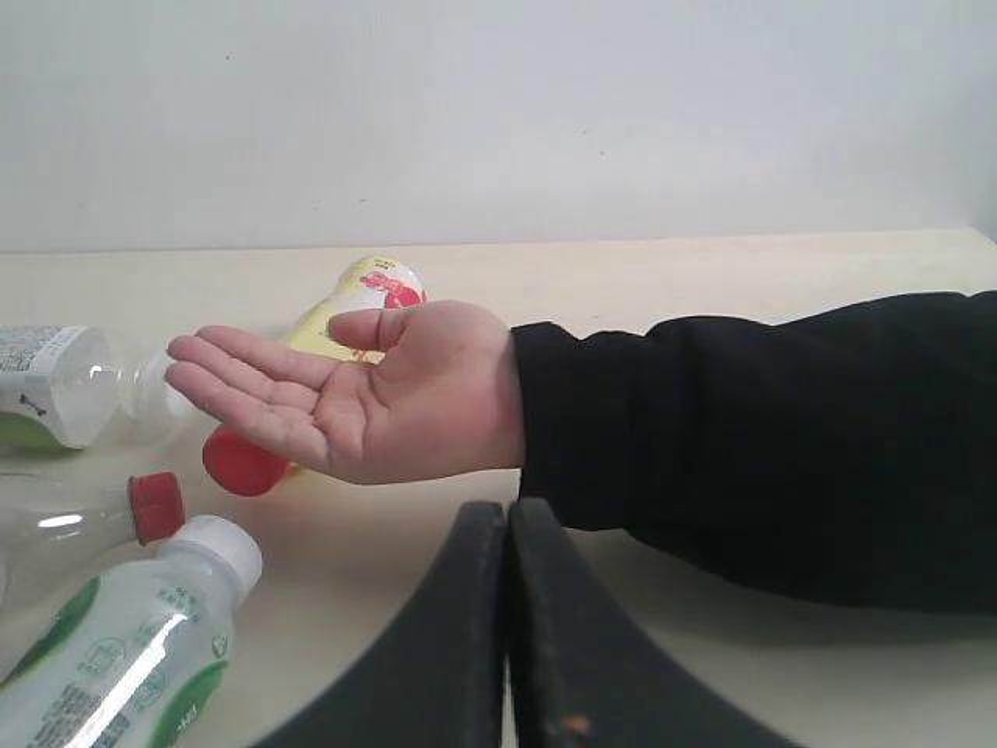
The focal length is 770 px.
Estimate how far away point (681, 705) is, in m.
0.07
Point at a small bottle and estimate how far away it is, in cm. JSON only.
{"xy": [122, 670], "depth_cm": 24.2}
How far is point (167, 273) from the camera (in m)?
0.65
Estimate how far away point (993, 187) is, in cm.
65.4
